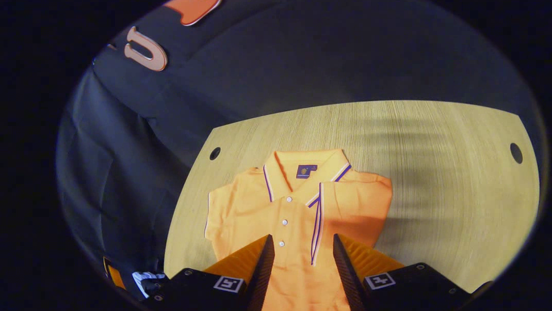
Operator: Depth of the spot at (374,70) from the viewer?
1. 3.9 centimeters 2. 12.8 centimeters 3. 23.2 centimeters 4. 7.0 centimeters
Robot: 3
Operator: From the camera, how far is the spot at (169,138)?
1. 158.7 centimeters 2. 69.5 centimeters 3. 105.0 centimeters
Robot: 2
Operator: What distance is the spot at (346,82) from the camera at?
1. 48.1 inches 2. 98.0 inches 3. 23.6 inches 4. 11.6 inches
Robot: 4
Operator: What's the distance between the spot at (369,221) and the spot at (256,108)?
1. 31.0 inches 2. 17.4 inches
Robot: 2
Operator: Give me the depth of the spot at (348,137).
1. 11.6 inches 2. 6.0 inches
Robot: 1
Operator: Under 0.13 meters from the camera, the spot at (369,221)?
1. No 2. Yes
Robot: 1
